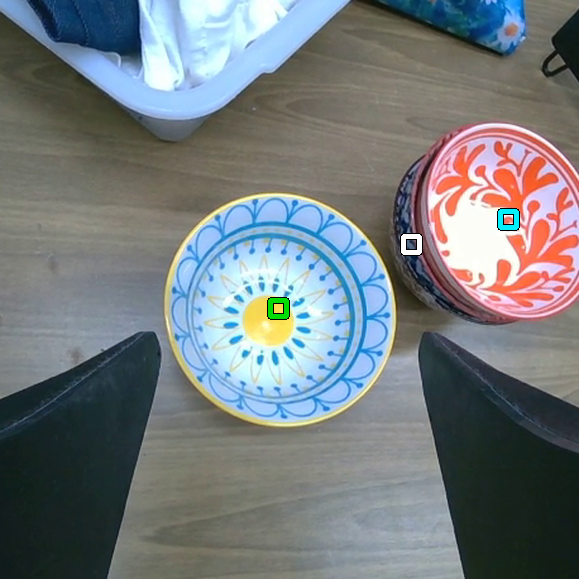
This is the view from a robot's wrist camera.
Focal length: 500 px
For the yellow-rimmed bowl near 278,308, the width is 12 cm.
